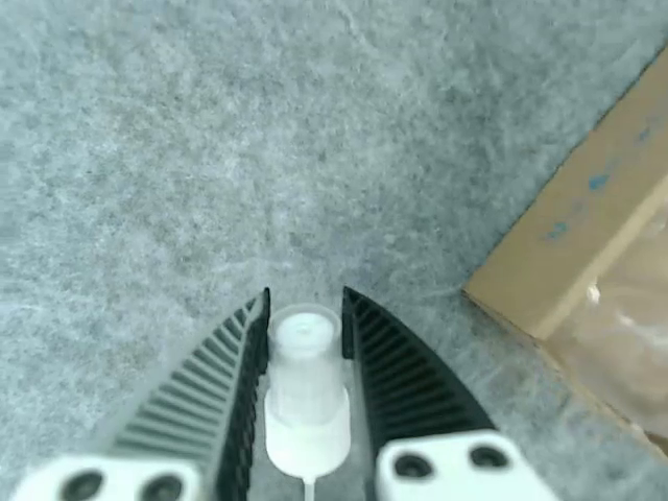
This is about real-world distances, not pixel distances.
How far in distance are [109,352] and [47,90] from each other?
96 mm

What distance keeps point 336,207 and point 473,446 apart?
115mm

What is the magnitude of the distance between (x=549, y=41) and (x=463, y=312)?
4.37 inches

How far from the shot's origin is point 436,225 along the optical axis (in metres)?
0.19

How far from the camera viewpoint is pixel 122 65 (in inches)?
6.36

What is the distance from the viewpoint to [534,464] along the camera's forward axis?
8.43 inches

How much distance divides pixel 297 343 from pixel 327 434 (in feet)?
0.11

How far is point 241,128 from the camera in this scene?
17.1 cm

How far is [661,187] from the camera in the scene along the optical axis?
0.14 metres

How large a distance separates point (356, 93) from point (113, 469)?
14.3 centimetres

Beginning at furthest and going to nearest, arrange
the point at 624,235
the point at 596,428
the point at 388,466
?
the point at 596,428 → the point at 624,235 → the point at 388,466

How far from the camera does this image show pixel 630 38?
0.19 meters

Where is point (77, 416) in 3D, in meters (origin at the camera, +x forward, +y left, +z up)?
(0.184, 0.099, -0.063)

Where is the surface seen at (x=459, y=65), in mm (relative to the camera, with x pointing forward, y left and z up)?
(178, -48, 71)

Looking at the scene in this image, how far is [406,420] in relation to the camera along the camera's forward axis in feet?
0.30

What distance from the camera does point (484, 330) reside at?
19.6 centimetres

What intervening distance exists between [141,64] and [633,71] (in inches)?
7.42

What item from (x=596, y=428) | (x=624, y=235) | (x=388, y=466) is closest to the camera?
(x=388, y=466)

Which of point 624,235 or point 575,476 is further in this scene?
point 575,476

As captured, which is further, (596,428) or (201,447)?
(596,428)

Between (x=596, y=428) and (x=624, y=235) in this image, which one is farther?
(x=596, y=428)

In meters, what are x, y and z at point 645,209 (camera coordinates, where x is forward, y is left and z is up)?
(0.147, -0.098, 0.014)

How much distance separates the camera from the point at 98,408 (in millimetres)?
184
